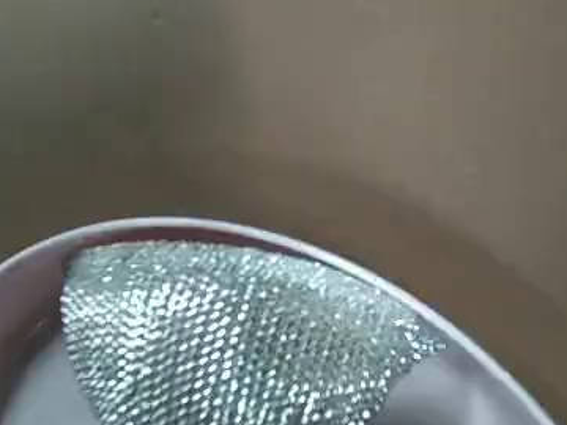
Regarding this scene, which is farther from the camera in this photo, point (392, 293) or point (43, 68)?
point (43, 68)

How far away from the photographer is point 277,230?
135 mm

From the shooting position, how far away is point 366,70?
0.410 feet

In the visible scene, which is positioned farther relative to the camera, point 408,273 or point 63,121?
point 63,121

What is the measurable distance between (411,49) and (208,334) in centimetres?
6.8

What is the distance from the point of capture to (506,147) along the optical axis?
118mm

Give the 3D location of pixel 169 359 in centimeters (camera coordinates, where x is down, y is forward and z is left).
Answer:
(2.8, 11.2, 2.1)

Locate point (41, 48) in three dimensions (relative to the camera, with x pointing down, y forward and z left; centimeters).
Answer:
(-4.1, 15.0, 6.0)

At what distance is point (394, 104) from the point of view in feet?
0.41

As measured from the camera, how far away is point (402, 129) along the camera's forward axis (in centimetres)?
12.4

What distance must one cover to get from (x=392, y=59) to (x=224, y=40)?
3.7cm

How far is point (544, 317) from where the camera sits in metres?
0.12

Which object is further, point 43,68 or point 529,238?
point 43,68

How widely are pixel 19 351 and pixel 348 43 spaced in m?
0.11

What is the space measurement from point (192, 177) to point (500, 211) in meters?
0.07

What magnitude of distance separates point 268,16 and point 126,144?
45 millimetres

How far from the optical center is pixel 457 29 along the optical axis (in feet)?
0.39

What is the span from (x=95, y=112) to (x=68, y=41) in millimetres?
19

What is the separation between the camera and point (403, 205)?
0.12 meters

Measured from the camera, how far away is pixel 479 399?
0.392 feet

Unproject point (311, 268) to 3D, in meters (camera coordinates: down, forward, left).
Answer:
(0.011, 0.119, -0.005)
